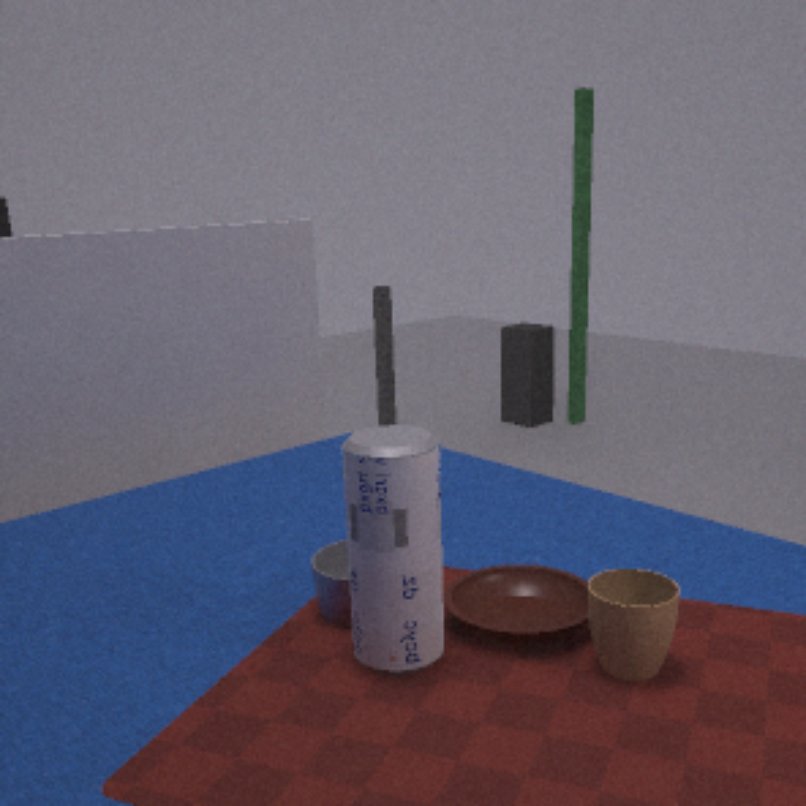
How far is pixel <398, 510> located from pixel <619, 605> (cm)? 13
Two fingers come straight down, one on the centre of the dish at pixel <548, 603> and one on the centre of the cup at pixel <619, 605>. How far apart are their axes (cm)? 8
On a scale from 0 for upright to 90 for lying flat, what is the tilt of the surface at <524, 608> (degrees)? 89
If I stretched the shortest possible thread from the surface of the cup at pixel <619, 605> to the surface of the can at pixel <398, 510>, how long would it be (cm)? 8
